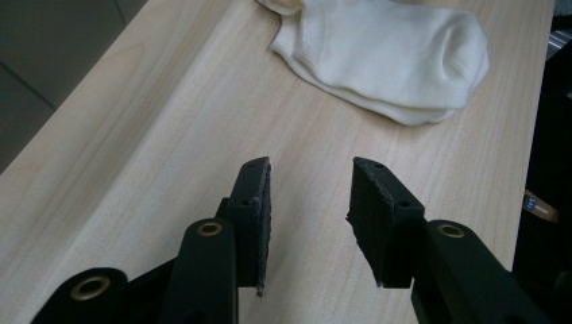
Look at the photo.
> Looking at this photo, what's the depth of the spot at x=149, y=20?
about 169 millimetres
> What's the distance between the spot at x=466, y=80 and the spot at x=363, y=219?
about 116 millimetres
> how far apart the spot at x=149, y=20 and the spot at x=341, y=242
about 164 millimetres
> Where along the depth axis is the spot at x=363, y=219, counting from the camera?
about 91 millimetres
